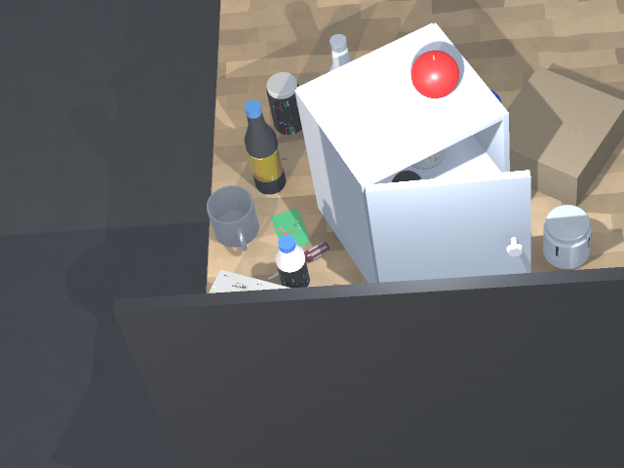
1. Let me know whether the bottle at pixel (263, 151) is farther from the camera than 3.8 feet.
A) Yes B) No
A) Yes
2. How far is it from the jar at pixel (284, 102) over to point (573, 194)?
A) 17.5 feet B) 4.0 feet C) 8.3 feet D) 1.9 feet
D) 1.9 feet
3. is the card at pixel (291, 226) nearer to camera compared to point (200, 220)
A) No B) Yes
B) Yes
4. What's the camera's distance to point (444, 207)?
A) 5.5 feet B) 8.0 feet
B) 8.0 feet
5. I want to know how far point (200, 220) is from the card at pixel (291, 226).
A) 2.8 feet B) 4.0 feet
A) 2.8 feet
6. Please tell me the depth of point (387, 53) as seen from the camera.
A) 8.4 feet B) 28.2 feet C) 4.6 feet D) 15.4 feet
A) 8.4 feet
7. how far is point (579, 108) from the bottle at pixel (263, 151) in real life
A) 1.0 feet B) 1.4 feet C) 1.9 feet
C) 1.9 feet
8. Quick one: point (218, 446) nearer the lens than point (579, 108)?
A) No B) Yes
B) Yes
